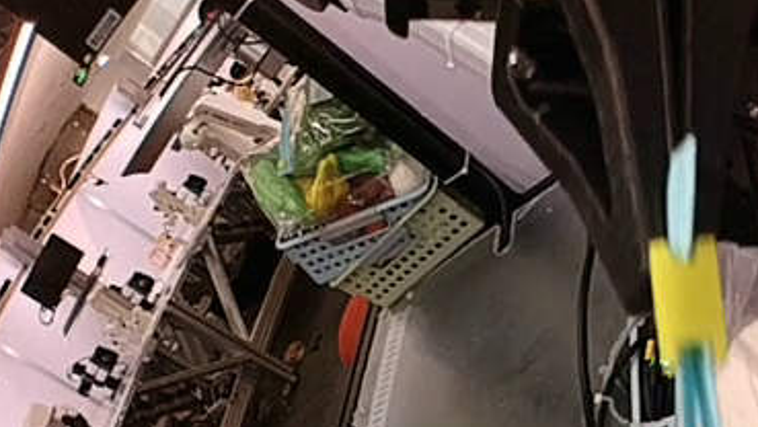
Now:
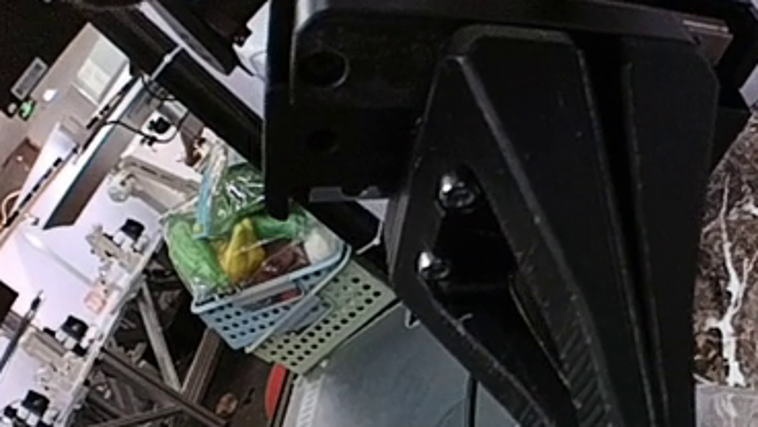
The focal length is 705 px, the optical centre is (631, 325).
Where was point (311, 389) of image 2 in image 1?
[397, 320]
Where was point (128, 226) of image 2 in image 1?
[190, 182]
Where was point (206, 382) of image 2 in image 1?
[273, 332]
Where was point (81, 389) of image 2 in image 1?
[150, 341]
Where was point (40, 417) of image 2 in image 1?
[109, 372]
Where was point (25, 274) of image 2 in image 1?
[89, 234]
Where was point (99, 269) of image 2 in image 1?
[164, 225]
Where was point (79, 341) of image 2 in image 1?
[145, 296]
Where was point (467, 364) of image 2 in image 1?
moved
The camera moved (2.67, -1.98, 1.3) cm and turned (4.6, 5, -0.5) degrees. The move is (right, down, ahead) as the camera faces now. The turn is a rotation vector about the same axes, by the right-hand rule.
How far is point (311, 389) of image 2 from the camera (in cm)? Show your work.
Same point in image 1: (397, 320)
Lens distortion: too large to triangulate
Depth by eye ~ 77.5 cm
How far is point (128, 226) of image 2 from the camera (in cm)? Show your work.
Same point in image 1: (190, 182)
Lens distortion: too large to triangulate
Depth by eye ~ 312.8 cm
